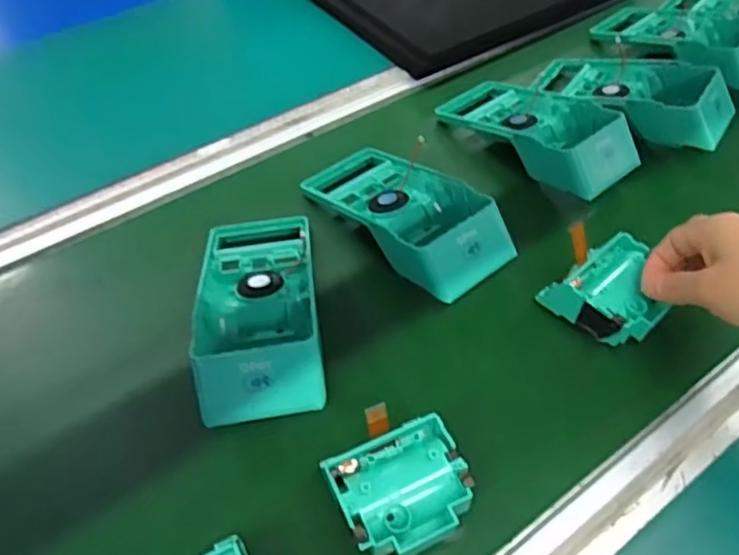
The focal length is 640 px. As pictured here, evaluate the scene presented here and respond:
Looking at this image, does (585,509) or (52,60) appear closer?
(585,509)

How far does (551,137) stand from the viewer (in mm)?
593

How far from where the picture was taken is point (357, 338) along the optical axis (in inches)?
18.75

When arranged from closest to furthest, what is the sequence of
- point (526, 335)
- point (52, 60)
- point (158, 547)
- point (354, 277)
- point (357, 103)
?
point (158, 547)
point (526, 335)
point (354, 277)
point (357, 103)
point (52, 60)

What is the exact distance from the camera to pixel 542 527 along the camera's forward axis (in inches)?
14.89

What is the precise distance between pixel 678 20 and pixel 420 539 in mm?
637

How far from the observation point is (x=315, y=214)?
56.8 centimetres

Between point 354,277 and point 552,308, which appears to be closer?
point 552,308

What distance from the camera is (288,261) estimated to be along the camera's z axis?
50.9cm

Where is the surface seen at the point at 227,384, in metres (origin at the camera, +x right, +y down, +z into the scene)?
(-0.088, 0.067, 0.408)

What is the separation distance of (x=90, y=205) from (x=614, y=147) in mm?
457

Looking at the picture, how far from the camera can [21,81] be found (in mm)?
1017

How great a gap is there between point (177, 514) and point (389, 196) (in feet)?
0.942

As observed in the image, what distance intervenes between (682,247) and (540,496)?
18.9 centimetres

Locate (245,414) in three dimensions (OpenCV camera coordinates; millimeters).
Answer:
(-78, 86, 410)

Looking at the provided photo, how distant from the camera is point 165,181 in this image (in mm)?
601

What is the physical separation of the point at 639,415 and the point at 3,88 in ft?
3.241

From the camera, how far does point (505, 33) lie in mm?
703

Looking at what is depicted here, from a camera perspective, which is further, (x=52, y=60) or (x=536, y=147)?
(x=52, y=60)

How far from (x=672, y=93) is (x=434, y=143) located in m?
0.240

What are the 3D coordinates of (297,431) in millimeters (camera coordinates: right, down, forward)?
(-47, 101, 425)

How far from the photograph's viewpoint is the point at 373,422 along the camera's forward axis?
0.377 m

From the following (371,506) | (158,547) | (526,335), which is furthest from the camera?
(526,335)
